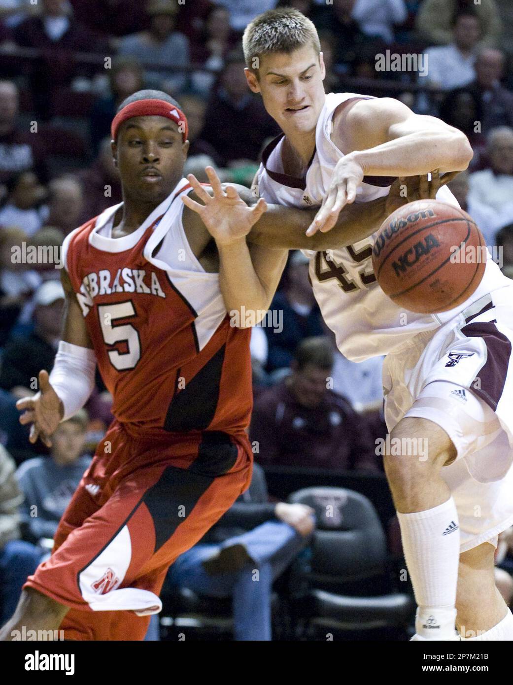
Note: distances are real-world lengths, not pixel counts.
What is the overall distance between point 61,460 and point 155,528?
2.72 m

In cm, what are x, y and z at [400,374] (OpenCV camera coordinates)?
(58, 13, 398)

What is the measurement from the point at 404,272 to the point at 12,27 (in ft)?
25.8

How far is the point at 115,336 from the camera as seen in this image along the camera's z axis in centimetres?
397

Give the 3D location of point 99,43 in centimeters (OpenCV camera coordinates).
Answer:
(-158, -301, 991)

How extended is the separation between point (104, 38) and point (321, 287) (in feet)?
22.8

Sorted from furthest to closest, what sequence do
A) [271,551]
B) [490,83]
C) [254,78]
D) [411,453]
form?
[490,83], [271,551], [254,78], [411,453]

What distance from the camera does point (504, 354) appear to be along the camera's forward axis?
353cm

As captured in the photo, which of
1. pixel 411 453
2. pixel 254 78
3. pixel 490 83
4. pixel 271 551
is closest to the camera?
pixel 411 453

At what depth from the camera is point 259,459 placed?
6594 mm

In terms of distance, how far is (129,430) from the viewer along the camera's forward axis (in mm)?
4000

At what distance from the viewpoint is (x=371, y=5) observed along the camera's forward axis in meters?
10.6

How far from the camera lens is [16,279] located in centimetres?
793

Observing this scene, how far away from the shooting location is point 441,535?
3311 millimetres

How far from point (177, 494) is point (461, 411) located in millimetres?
1120

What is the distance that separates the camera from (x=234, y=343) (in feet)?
13.0

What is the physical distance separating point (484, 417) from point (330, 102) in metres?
1.37

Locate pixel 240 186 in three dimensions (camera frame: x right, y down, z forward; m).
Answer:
(-0.07, -0.63, 3.95)

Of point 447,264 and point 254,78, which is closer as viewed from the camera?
point 447,264

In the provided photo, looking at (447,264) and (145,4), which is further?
(145,4)

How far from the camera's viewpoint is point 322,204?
353 centimetres

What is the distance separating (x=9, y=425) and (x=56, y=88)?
14.2ft
